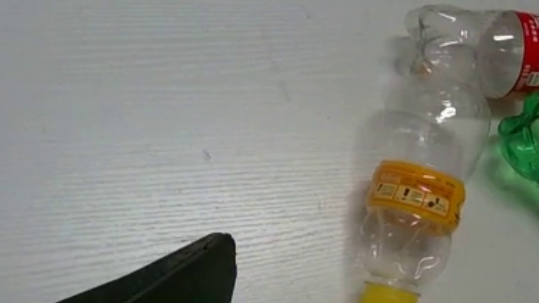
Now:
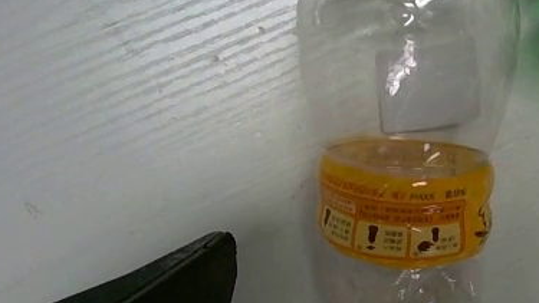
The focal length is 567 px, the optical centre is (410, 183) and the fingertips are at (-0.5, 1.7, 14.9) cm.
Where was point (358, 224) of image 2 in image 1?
[399, 187]
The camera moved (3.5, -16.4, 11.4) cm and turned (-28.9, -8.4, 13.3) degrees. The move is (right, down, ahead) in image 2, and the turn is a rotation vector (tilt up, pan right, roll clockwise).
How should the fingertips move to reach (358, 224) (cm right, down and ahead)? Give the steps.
In image 1: (399, 187)
Lens distortion: small
Without the rotation = (399, 187) rotated by (28.9, 8.4, -13.3) degrees = (452, -131)
Disparity in y = -131 - 224 = -355 px
Pixels from centre = -131 - 183 = -314 px
Depth = (focal length × move down - pixels from centre × move ahead) / disparity = (567 × (-16.4) - (-314) × 11.4) / (-355) = (-9298.8 - (-3579.6)) / (-355) = -5719.2 / (-355) = 16.1 cm
Right of the camera = (x - centre x) × depth / focal length = (358 - 410) × 16.1 / 567 = -1.5 cm
Down from the camera = (y - centre y) × depth / focal length = (224 - 183) × 16.1 / 567 = 1.2 cm
From the fingertips = (right, down, depth) - fingertips = (-1.5, 1.2, 16.1) - (-0.5, 1.7, 14.9) = (-1.0, -0.5, 1.2) cm
Would closing now pinch that exact spot? maybe
